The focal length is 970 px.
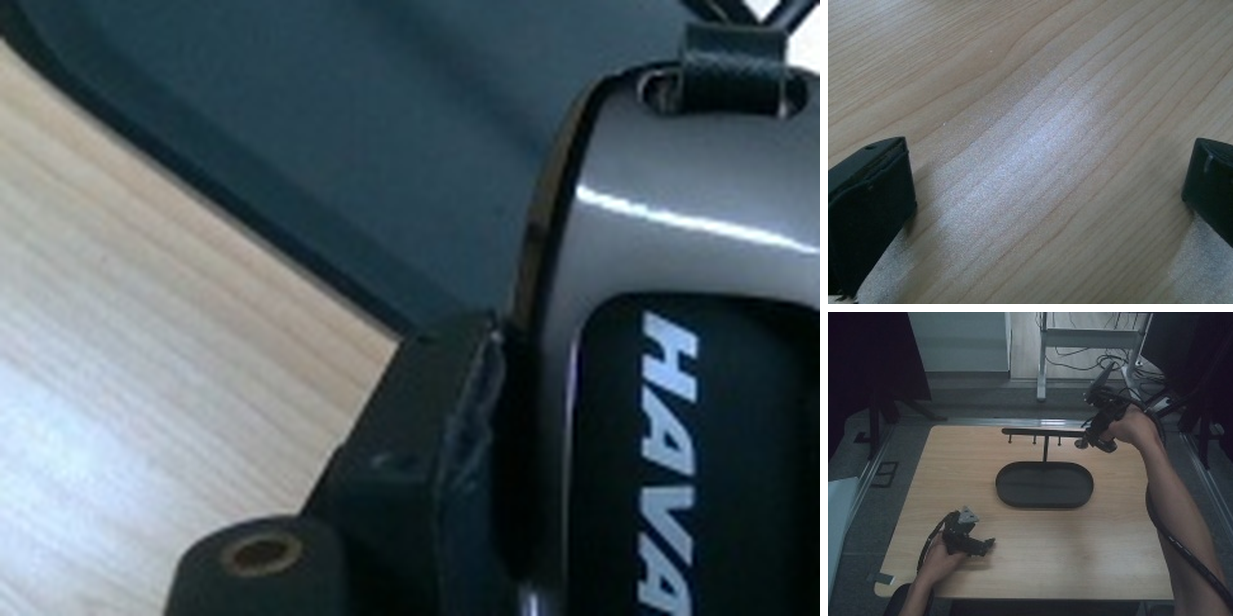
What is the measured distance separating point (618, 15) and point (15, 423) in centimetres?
25.6

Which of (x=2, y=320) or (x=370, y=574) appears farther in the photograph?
(x=2, y=320)

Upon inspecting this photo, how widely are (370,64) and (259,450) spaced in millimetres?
141

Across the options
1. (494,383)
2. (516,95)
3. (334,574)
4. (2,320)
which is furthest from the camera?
(2,320)

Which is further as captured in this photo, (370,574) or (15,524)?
(15,524)

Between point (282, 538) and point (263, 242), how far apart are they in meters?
0.29

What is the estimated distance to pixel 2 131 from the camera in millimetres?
369

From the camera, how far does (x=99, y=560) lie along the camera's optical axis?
0.37 m

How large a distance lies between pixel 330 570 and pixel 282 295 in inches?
11.37

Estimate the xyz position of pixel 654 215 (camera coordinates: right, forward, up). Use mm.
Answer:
(23, 87, 9)

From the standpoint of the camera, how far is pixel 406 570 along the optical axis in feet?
0.24

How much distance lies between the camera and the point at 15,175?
1.211 feet

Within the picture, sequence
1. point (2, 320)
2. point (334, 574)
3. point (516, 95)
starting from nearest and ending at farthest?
point (334, 574), point (516, 95), point (2, 320)

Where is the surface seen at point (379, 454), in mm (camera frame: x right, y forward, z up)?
(-2, 77, -11)

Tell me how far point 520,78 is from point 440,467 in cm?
27.7

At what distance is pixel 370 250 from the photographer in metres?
0.35

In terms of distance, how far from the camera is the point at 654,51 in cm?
32.4

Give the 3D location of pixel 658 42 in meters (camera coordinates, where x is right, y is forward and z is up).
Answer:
(0.086, 0.324, 0.092)

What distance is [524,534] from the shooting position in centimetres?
9.3

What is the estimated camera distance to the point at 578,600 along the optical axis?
9.1 cm

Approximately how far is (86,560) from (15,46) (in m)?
0.18

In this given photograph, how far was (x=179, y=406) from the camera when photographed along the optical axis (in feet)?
1.19

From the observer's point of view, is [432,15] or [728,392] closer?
[728,392]
